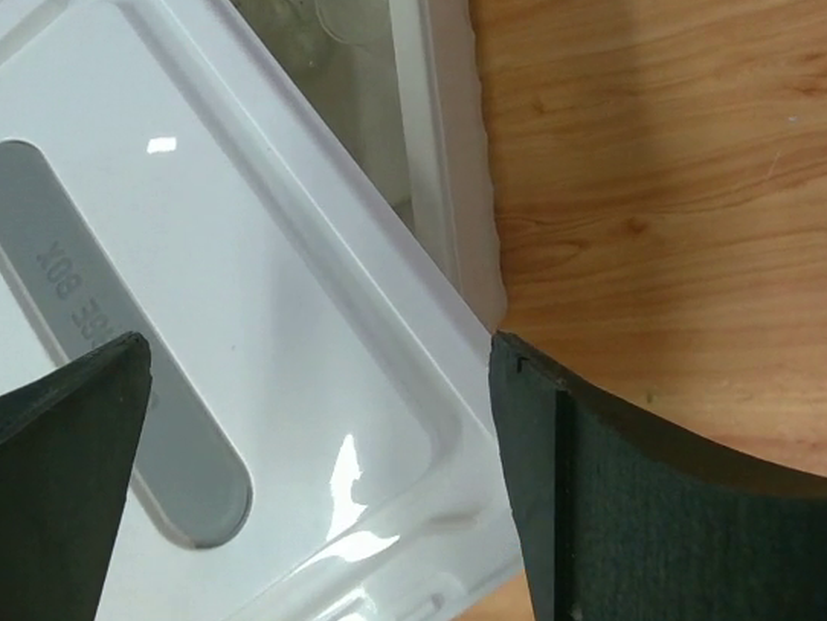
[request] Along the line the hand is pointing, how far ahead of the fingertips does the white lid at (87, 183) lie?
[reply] 9.5 centimeters
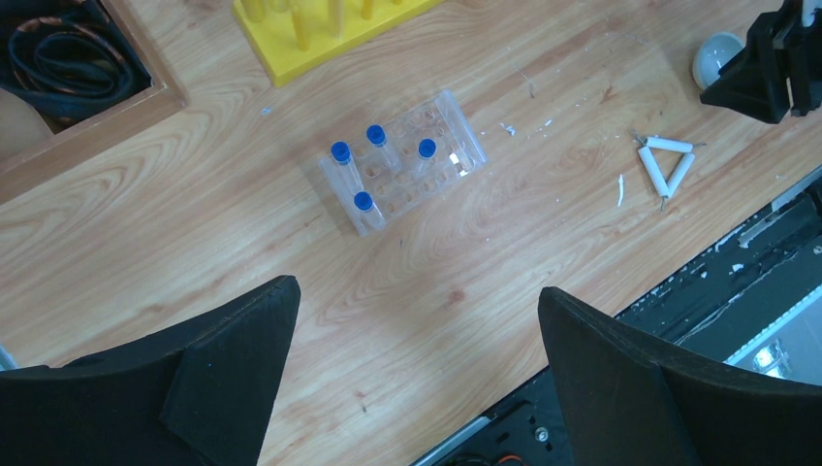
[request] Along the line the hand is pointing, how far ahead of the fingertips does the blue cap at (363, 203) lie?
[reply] 13.9 centimeters
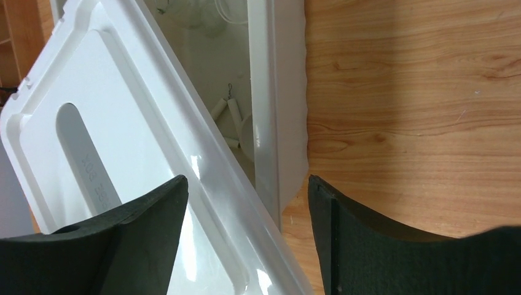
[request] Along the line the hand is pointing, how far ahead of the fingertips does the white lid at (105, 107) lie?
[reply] 6.3 centimeters
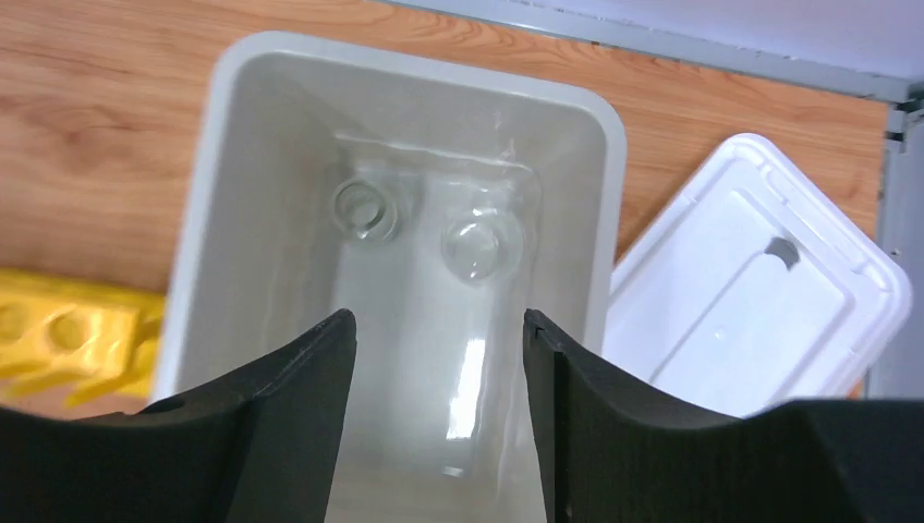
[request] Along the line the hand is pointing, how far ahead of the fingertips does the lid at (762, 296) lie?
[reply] 15.4 centimeters
